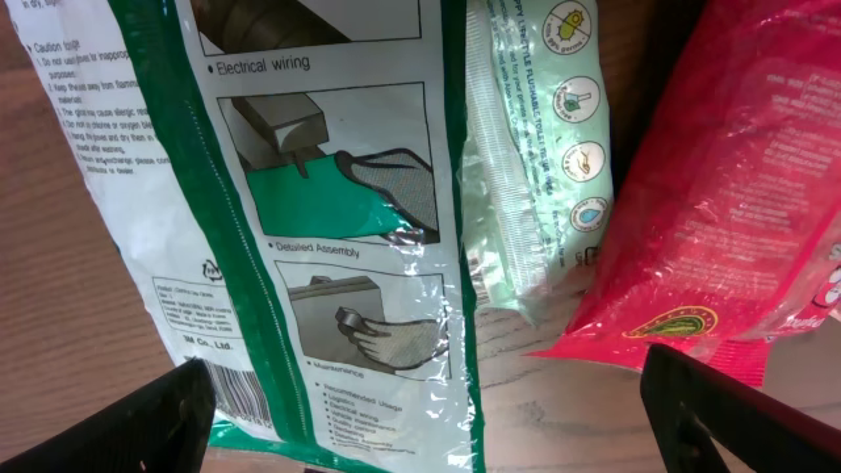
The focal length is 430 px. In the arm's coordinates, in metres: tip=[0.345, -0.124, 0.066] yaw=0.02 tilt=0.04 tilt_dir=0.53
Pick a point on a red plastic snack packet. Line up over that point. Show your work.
Red plastic snack packet: at (719, 262)
Where the gripper would land: (412, 319)
Error right in the picture: about 0.090 m
Error up in the picture: about 0.013 m
Picture right, in the arm's axes = (cos(yaw), sin(yaw)) = (cos(0.02), sin(0.02)) = (1.000, 0.020)
Picture up, in the arm's axes = (-sin(yaw), cos(yaw)) = (-0.020, 1.000)
Move = error right * picture right + error up * picture up = 0.090 * (1.000, 0.020) + 0.013 * (-0.020, 1.000) = (0.090, 0.015) m
Target = tip + move = (0.345, -0.124) + (0.090, 0.015) = (0.435, -0.109) m
Distance to move = sqrt(0.090^2 + 0.015^2) = 0.091 m
Lined up before the move (within 0.02 m)? 0.091 >= 0.02, so no
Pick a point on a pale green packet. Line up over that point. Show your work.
Pale green packet: at (539, 33)
Where the gripper would land: (412, 319)
Error right in the picture: about 0.034 m
Error up in the picture: about 0.074 m
Picture right, in the arm's axes = (cos(yaw), sin(yaw)) = (cos(0.02), sin(0.02)) = (1.000, 0.020)
Picture up, in the arm's axes = (-sin(yaw), cos(yaw)) = (-0.020, 1.000)
Move = error right * picture right + error up * picture up = 0.034 * (1.000, 0.020) + 0.074 * (-0.020, 1.000) = (0.033, 0.075) m
Target = tip + move = (0.345, -0.124) + (0.033, 0.075) = (0.378, -0.049) m
Distance to move = sqrt(0.033^2 + 0.075^2) = 0.082 m
Lined up before the move (within 0.02 m)? 0.082 >= 0.02, so no
